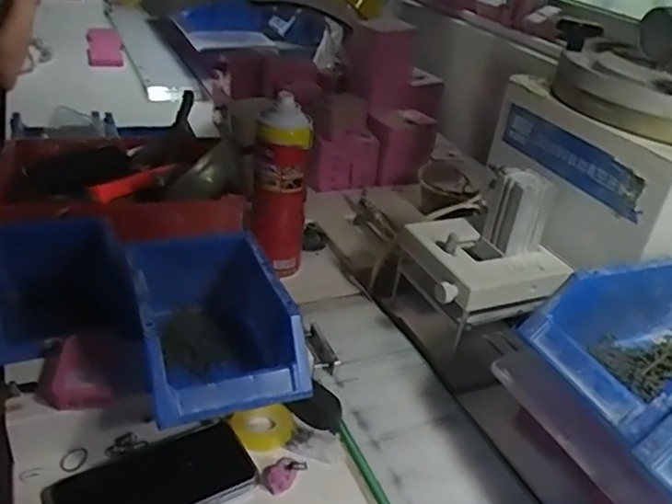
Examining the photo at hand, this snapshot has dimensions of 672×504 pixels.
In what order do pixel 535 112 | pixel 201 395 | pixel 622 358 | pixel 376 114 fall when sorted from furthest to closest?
1. pixel 376 114
2. pixel 535 112
3. pixel 622 358
4. pixel 201 395

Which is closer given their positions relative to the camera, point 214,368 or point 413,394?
point 214,368

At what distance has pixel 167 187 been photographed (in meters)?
0.688

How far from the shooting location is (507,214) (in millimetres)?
610

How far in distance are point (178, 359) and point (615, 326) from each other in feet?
1.215

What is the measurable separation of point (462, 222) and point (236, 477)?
352mm

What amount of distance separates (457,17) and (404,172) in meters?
0.487

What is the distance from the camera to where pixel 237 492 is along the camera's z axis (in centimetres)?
48.2

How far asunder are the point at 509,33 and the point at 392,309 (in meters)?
0.746

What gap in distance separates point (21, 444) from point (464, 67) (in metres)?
0.973

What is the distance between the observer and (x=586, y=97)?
0.623 metres

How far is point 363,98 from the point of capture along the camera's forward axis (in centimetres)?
94.5

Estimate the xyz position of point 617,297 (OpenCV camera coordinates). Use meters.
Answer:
(0.223, 0.036, 0.494)

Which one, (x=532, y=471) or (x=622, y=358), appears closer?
(x=622, y=358)

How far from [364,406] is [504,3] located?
3.086ft

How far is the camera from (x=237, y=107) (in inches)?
39.83

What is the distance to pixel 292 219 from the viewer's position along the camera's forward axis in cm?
71.8

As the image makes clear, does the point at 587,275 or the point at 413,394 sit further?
the point at 413,394

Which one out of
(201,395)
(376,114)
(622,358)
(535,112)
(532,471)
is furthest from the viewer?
(376,114)

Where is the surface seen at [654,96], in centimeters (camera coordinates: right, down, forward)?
(28.5, -14.0, 55.9)

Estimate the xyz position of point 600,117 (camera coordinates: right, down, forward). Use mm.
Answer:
(260, -132, 612)

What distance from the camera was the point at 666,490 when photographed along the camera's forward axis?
369mm

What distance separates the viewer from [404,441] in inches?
21.30
